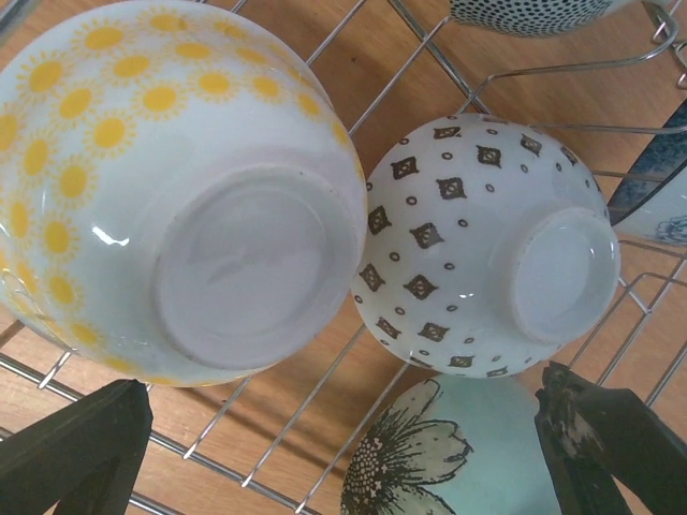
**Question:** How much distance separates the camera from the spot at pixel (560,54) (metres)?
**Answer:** 0.230m, roughly.

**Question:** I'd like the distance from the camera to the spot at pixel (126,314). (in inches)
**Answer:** 3.7in from the camera.

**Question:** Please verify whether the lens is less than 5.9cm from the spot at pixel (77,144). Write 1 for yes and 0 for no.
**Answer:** 0

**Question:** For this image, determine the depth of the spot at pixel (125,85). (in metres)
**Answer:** It's 0.090m away.

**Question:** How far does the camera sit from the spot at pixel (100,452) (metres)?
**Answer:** I'd estimate 0.077m.

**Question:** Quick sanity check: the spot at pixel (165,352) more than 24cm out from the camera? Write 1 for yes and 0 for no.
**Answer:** 0

